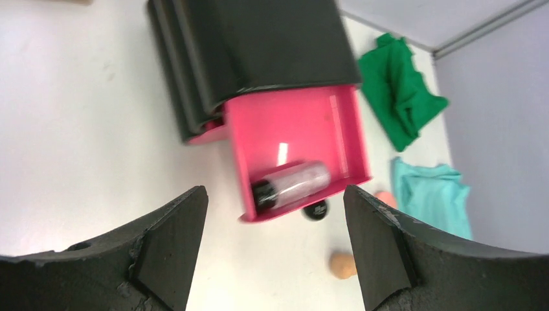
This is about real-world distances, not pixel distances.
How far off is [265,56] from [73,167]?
251 millimetres

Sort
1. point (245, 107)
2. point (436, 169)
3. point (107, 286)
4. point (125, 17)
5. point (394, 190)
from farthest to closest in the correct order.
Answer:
point (436, 169), point (394, 190), point (125, 17), point (245, 107), point (107, 286)

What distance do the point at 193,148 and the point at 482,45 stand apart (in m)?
0.796

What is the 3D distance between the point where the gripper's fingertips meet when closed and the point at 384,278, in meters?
0.070

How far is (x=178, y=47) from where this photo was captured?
286 mm

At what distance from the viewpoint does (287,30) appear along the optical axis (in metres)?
0.278

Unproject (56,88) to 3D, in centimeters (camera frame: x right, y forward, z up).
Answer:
(-26.0, 32.2, 7.9)

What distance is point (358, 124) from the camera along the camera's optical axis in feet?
1.111

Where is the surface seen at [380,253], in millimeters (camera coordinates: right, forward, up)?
(36, 99, -35)

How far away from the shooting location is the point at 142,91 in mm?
371

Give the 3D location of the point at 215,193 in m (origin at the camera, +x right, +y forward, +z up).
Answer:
(-0.089, 0.390, -0.051)

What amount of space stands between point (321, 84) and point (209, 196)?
8.40 inches

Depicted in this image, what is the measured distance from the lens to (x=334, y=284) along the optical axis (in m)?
0.455

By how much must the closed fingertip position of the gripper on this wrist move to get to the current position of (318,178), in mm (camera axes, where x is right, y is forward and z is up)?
(45, 153, -5)

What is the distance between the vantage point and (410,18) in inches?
27.09

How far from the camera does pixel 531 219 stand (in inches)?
24.87

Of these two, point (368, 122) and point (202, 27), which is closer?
point (202, 27)

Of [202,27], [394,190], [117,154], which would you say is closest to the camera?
[202,27]

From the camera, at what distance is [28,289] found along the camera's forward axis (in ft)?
0.150

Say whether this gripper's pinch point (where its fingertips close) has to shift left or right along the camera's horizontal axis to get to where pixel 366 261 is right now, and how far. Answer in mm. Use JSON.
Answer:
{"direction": "right", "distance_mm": 38}

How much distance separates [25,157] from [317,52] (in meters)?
0.330

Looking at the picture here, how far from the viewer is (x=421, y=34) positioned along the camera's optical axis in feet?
2.458

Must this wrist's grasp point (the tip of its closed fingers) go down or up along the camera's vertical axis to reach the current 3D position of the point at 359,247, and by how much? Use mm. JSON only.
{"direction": "down", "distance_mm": 21}

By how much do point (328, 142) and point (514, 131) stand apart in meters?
0.595

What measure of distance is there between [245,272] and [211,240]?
0.067 m

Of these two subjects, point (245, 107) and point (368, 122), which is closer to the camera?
point (245, 107)
